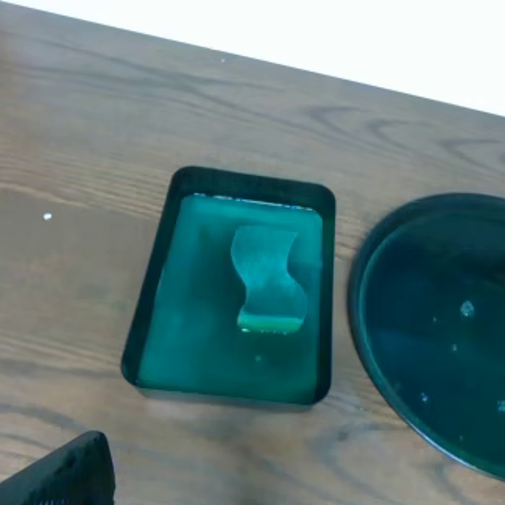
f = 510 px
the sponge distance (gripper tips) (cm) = 41.1
